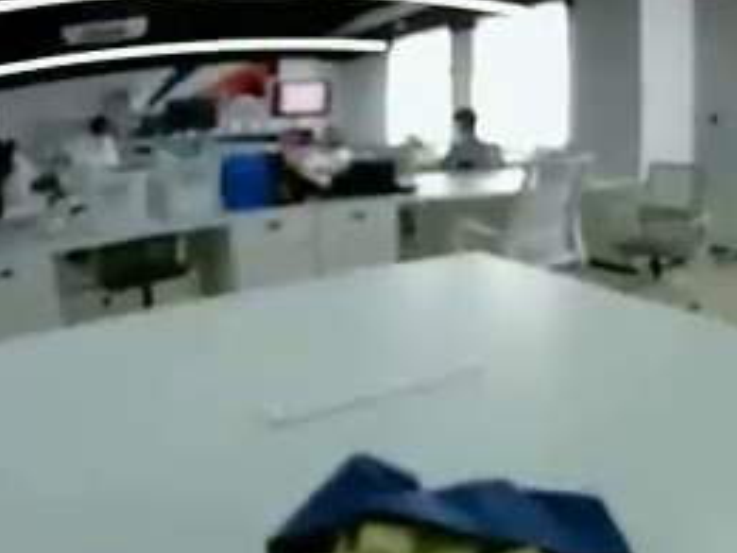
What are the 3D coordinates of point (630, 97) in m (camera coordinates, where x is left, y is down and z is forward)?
(-1.881, -1.369, 4.014)

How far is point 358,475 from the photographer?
1.261 feet

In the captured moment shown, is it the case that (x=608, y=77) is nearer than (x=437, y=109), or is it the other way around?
(x=608, y=77)

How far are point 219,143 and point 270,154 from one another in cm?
352.5

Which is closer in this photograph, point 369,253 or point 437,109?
point 369,253

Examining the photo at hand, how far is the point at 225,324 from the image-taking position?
103.1cm

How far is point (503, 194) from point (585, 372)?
8.057 feet

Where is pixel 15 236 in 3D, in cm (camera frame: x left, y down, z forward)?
(170.6, -22.8, 252.8)

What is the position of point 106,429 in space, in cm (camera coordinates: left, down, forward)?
(32.0, 17.2, 65.6)

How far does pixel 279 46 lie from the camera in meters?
6.39

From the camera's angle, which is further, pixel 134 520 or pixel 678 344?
pixel 678 344

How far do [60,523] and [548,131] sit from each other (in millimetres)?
5856

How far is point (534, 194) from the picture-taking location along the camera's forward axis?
2596 mm

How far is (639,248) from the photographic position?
11.456 feet

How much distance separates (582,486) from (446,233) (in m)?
2.87

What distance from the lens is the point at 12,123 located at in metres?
6.40

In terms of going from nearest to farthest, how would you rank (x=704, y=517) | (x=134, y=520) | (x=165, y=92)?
(x=704, y=517) < (x=134, y=520) < (x=165, y=92)

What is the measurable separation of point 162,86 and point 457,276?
22.569 ft

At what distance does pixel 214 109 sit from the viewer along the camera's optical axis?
5.91m

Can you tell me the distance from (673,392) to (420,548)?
465 mm

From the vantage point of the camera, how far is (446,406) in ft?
2.21

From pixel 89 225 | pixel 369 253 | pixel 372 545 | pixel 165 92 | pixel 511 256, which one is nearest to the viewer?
pixel 372 545

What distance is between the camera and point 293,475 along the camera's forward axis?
0.55m
